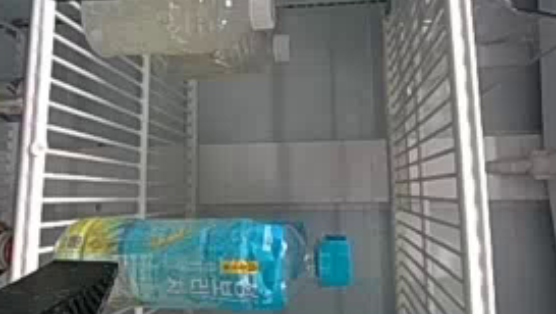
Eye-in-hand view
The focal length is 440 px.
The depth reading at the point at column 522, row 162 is 0.54 metres.
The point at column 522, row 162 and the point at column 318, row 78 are 0.28 metres apart.
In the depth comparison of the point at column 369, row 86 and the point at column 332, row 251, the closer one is the point at column 332, row 251.
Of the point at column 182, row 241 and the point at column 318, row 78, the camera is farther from the point at column 318, row 78.
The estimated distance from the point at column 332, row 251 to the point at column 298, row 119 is 0.35 metres.
